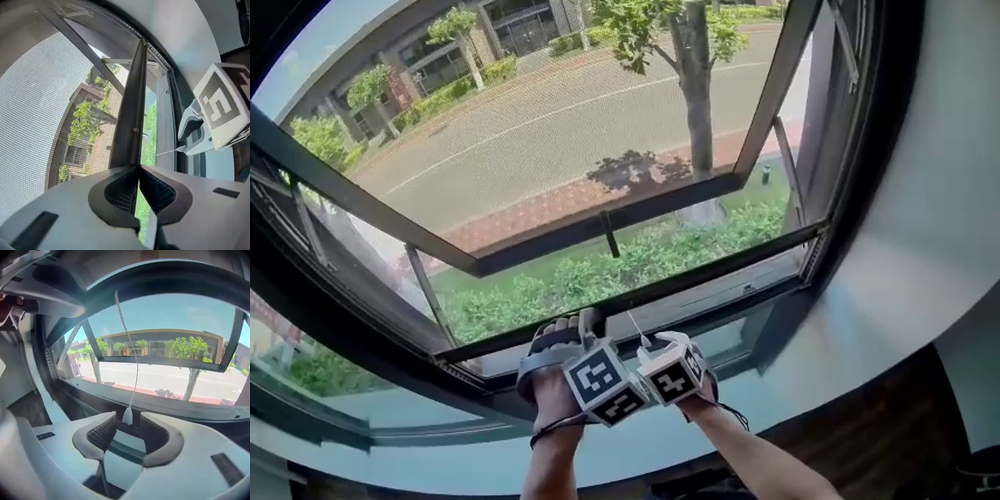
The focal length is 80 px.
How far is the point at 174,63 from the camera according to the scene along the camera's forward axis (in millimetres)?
323

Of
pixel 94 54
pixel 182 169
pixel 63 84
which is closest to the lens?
pixel 182 169

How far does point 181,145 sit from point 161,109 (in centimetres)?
19.1

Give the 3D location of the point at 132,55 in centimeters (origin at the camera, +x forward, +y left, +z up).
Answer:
(33.8, -2.6, 33.8)

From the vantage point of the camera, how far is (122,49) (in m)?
0.318

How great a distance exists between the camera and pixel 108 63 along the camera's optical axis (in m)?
0.390

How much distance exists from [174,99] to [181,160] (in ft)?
0.725

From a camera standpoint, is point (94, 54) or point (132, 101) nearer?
point (132, 101)

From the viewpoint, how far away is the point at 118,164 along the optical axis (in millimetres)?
103

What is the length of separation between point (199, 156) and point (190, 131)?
0.876 m

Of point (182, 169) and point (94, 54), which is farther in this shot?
point (94, 54)

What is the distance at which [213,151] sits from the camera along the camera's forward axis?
529 mm

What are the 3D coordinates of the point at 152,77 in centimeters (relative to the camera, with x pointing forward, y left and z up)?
(42.8, -15.5, 28.0)

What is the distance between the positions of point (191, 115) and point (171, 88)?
0.704 ft

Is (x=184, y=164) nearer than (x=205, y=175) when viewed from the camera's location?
Yes

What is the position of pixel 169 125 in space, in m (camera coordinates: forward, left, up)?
(0.269, -0.157, -0.003)

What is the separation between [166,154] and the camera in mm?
247

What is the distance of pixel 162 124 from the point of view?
12.45 inches

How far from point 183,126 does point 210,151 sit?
0.846 meters

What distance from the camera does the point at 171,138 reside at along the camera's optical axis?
0.239 m

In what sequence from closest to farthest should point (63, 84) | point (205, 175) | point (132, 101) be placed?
point (132, 101), point (63, 84), point (205, 175)

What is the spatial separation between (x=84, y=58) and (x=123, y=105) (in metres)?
0.411

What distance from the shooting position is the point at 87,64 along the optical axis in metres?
0.350
